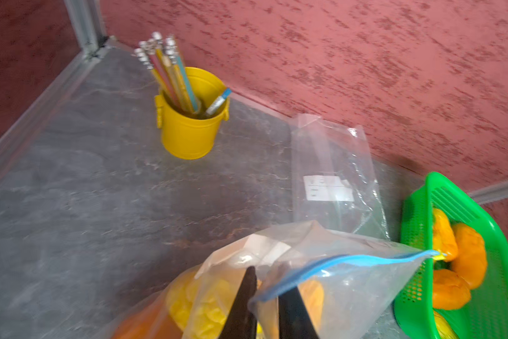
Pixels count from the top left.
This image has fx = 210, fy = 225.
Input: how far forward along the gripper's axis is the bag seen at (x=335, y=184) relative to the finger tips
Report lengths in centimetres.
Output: 35.0
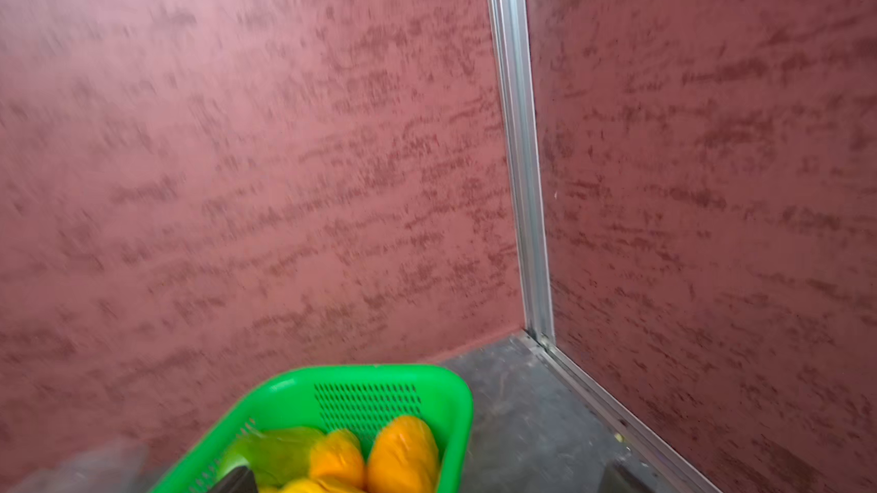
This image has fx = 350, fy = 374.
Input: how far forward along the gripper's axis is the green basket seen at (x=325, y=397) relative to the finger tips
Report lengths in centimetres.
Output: 25.2
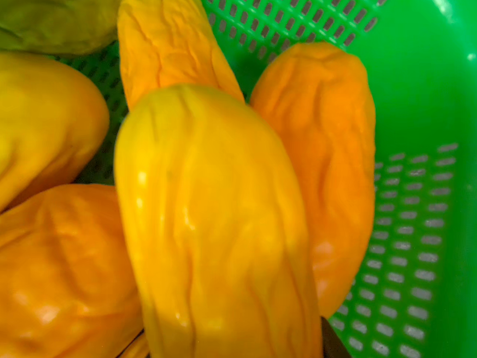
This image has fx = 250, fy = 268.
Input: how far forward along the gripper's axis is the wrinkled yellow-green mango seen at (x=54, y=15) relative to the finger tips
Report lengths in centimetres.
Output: 6.3
